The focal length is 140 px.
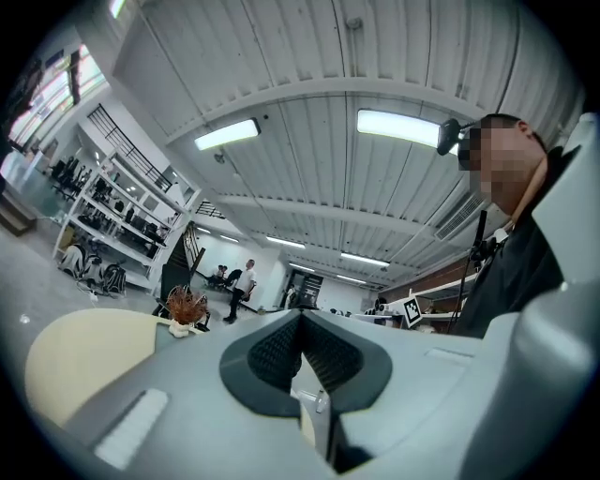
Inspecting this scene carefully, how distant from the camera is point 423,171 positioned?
1.295 m

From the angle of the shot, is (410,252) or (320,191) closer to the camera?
(320,191)

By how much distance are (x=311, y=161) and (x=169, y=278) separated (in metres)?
2.256

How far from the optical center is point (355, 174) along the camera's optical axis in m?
1.798

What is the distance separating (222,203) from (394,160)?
421.9cm

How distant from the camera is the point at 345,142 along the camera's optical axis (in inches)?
56.68

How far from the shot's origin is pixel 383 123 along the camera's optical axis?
2.721 feet

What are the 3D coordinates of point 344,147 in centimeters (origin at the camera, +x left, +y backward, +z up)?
(-55.0, -150.2, 111.2)

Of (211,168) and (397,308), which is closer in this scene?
(397,308)

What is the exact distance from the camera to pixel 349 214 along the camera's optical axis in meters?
2.446

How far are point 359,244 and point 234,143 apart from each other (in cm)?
350.0

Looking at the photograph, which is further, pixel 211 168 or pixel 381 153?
pixel 211 168

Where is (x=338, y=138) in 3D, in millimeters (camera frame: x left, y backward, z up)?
(-463, -1417, 1178)

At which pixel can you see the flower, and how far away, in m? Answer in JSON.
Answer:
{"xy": [188, 305], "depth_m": 0.568}

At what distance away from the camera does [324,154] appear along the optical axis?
1.683 meters

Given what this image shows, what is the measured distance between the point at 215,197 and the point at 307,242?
3.125 meters

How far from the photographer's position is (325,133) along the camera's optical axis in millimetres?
1419

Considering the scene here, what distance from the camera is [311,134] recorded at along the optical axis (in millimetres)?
1484
